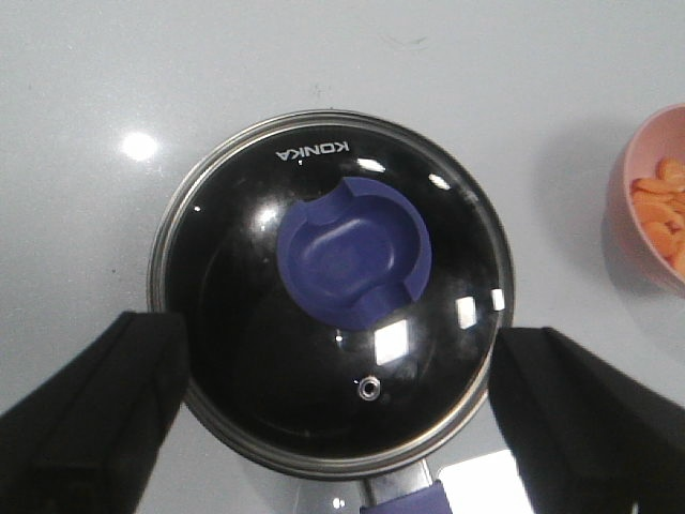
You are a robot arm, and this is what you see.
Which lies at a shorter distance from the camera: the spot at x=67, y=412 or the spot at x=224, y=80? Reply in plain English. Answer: It looks like the spot at x=67, y=412 is nearer.
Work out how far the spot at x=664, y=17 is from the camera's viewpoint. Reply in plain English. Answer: The spot at x=664, y=17 sits about 43.9 cm away.
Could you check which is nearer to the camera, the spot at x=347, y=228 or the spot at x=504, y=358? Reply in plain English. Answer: Should be the spot at x=504, y=358.
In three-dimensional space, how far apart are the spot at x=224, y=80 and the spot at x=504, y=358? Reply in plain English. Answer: My estimate is 31.8 cm.
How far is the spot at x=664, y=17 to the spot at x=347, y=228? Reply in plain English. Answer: Somewhere around 39.2 cm.
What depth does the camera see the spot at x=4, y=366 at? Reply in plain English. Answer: Maybe 29.7 cm.
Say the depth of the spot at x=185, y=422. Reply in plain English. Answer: Depth: 30.1 cm.
